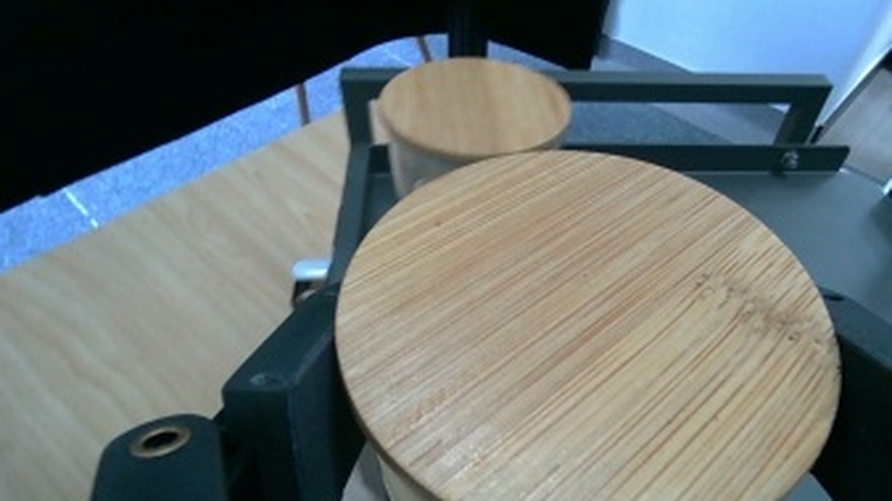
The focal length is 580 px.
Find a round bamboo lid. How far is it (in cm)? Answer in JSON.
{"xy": [587, 352], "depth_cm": 6.1}
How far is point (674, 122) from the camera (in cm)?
168.7
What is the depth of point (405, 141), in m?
0.185
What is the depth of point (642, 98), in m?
0.294
